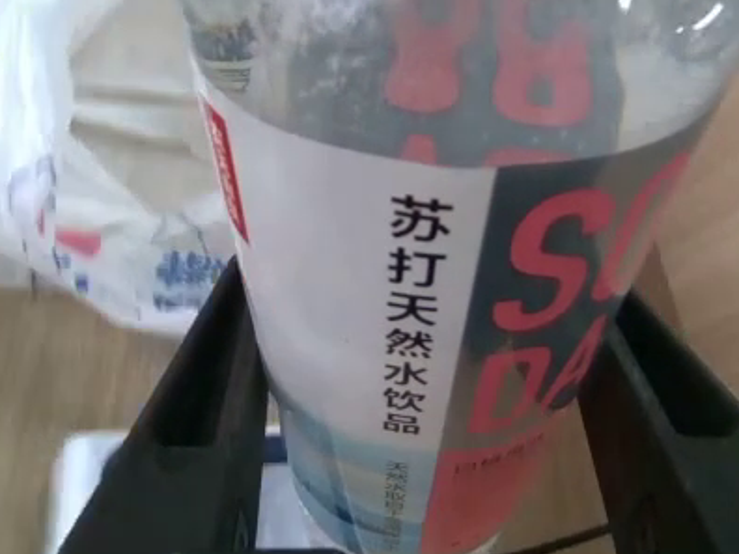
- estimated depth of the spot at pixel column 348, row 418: 3.4 inches
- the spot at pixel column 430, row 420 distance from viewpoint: 3.3 inches
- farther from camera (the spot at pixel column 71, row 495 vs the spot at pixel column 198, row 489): the spot at pixel column 71, row 495
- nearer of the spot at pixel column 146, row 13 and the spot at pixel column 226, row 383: the spot at pixel column 226, row 383
